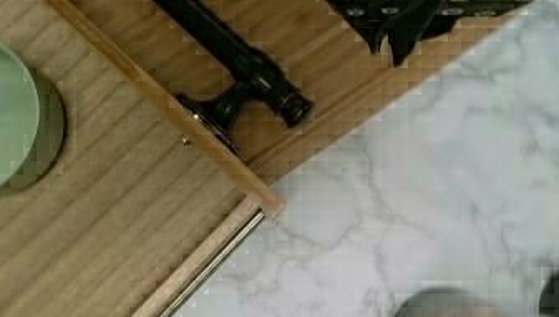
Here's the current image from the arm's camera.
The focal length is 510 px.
Query: Checking: how far is the spot at pixel <289, 271> from my camera right now? No need to be exact.
Result: 41 cm
Query: Checking: how far is the spot at pixel <226, 118> from my camera right now? No need to be exact.
Result: 32 cm
Query: Checking: how far is the spot at pixel <80, 261> from my camera right now? No need to be exact.
Result: 39 cm
Query: Checking: how far is the spot at pixel <156, 128> from my camera right now? No need to be exact.
Result: 39 cm
Query: Checking: how far is the spot at pixel <67, 88> from my camera right now? No need to be exact.
Result: 39 cm
Query: Checking: how far is the spot at pixel <118, 309> from my camera right now? No need to be exact.
Result: 38 cm
Query: How far away from the viewer does the spot at pixel <213, 213> sit? No need to be exact.
Result: 39 cm
